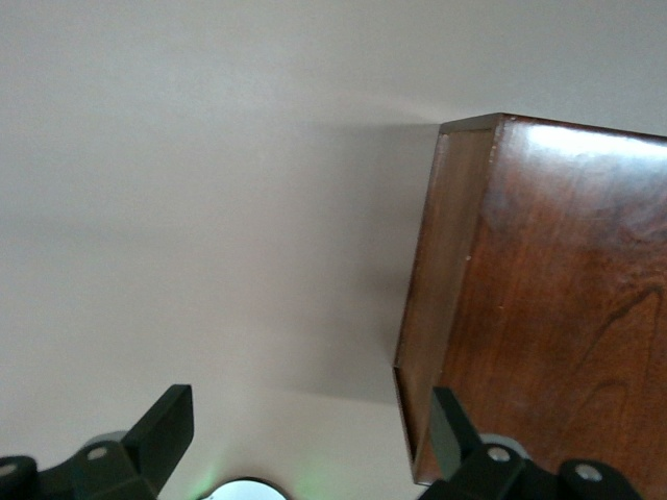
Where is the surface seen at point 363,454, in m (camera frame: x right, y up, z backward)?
(0.042, -0.318, -0.638)

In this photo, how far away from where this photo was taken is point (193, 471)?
2.161 feet

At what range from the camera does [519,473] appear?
98mm

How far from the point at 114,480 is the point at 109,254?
54.7 cm

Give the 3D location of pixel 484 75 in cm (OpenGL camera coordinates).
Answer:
(17.9, 21.8, -48.7)

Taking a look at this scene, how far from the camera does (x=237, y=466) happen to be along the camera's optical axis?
653 mm

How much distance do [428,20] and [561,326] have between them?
372 millimetres

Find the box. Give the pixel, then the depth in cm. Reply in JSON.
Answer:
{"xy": [521, 293], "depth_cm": 33.5}

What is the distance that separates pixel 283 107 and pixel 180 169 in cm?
15.9

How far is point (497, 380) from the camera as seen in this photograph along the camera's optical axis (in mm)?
357

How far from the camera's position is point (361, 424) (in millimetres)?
623

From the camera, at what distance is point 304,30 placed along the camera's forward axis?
48.1 cm

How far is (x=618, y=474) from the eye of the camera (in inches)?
3.73

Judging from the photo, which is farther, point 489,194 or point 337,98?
point 337,98

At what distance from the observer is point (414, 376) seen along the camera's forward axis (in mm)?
472

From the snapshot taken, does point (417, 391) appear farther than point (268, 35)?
No

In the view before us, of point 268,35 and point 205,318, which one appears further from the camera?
point 205,318

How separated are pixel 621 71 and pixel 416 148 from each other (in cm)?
25.8
